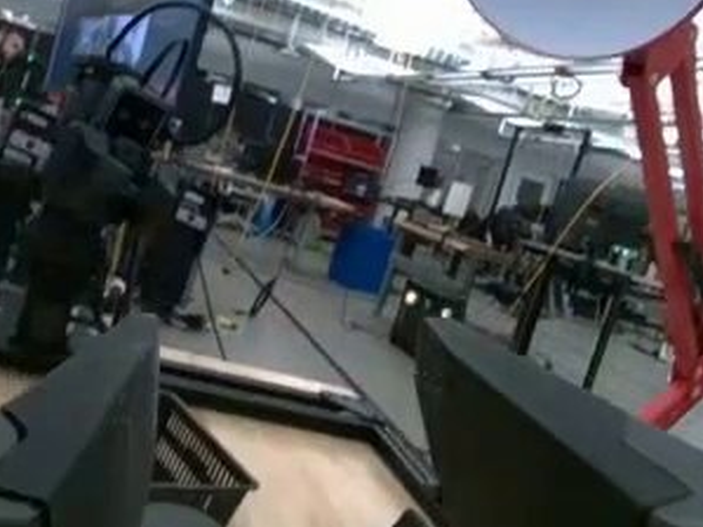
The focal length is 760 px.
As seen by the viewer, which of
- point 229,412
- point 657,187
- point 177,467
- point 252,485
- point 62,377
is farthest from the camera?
point 229,412

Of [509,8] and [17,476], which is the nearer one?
[17,476]

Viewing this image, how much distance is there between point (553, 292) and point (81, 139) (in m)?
5.326

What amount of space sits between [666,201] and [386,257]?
17.591 ft

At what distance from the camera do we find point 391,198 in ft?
17.964

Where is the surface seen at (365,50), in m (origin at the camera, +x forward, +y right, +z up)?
(5.153, 0.081, 1.423)

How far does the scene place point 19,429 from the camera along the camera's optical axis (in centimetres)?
6.8

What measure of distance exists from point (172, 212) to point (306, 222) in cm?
511.6

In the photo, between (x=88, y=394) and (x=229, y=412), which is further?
(x=229, y=412)

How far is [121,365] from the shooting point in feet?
0.279

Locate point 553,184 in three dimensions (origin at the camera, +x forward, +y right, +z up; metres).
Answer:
(5.310, 1.290, 0.525)

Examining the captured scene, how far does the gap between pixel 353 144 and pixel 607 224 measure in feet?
5.505

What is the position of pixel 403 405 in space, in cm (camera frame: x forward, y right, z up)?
(399.6, 23.7, -70.6)

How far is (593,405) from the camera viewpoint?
0.084 m

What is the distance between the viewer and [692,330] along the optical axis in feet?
1.604

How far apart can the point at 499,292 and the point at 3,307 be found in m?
5.095

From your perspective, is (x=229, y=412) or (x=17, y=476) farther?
(x=229, y=412)

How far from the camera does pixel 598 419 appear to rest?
0.265 ft

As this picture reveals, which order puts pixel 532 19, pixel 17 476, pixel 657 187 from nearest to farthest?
pixel 17 476 → pixel 532 19 → pixel 657 187

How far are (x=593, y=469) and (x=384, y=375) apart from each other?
4347 millimetres

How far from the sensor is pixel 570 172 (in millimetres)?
5310

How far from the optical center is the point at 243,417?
0.794m

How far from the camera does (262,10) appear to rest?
490.3cm
